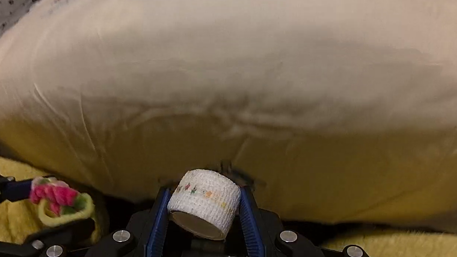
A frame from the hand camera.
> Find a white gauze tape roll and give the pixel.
(x=203, y=207)
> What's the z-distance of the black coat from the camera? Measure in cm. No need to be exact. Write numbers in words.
Not in view.
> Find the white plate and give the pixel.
No white plate visible.
